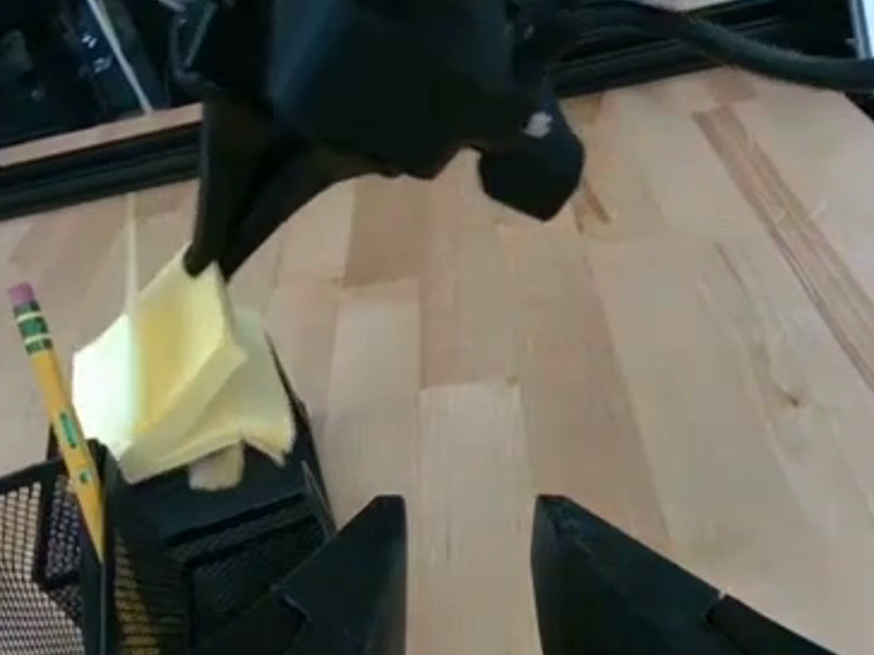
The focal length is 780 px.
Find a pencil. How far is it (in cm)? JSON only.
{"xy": [97, 517], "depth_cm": 22.8}
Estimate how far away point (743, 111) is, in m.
0.528
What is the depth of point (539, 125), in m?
0.239
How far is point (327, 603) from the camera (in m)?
0.072
